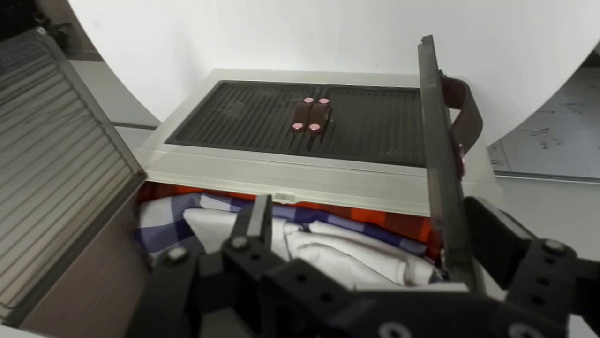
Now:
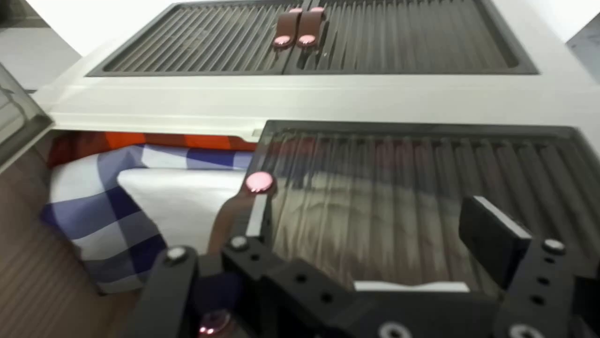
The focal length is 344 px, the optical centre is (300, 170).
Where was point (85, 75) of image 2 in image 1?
[164, 142]
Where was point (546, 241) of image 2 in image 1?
on the gripper
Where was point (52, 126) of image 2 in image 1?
[146, 178]
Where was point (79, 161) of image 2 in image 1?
[158, 200]
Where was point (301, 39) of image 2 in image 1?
[310, 126]
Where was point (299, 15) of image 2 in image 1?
[311, 106]
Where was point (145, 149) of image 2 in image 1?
[202, 196]
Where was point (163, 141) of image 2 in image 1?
[214, 191]
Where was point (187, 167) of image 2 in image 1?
[230, 210]
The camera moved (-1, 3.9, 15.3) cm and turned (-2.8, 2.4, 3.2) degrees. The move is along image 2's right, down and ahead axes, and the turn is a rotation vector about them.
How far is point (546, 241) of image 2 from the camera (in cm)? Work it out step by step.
Same point in image 1: it moves with the camera, so can't triangulate
Estimated depth: about 11.8 cm
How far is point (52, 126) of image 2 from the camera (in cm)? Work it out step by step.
Same point in image 1: (146, 178)
Lens distortion: small
Corrected for the turn = (146, 178) rotated by (2.8, -2.4, -3.2) degrees = (129, 170)
Disparity in x = 129 - 52 = 77 px
Pixels from centre = 129 - 300 = -171 px
Depth = (focal length * move right - pixels from centre * move ahead) / disparity = (344 * (-1) - (-171) * 15.3) / 77 = (-344 - (-2616.3)) / 77 = 2272.3 / 77 = 29.5 cm
